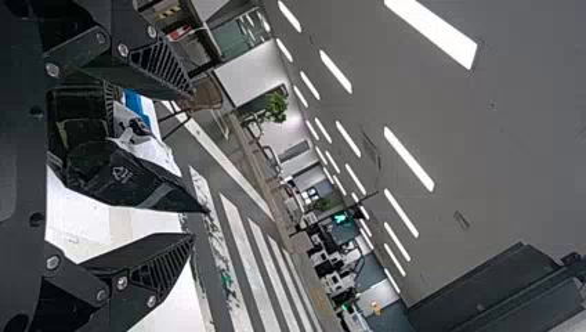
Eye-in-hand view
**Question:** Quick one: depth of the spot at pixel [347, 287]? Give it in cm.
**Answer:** 916.7

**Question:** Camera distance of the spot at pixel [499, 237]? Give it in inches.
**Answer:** 132.4

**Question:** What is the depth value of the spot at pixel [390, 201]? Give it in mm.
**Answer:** 6500

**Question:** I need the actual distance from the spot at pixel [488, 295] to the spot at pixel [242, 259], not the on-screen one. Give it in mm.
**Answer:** 2577

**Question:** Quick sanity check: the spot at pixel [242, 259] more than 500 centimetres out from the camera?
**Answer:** no

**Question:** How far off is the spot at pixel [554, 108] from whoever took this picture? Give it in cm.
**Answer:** 199.0

